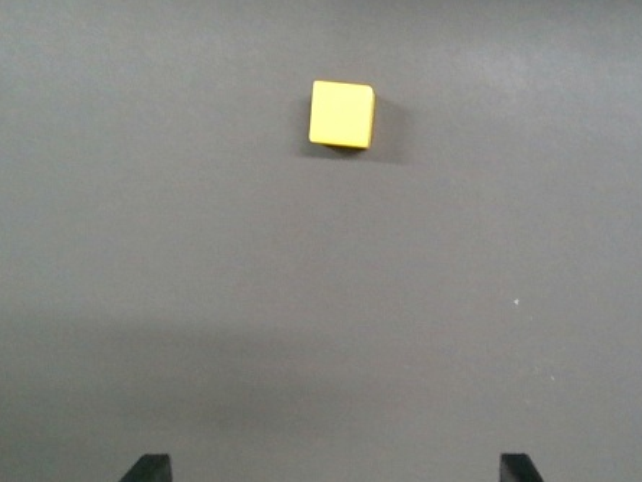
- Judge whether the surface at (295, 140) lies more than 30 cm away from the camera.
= yep
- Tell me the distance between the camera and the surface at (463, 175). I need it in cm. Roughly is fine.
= 52
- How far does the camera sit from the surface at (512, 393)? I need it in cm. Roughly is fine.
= 53
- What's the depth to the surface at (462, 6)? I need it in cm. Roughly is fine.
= 50
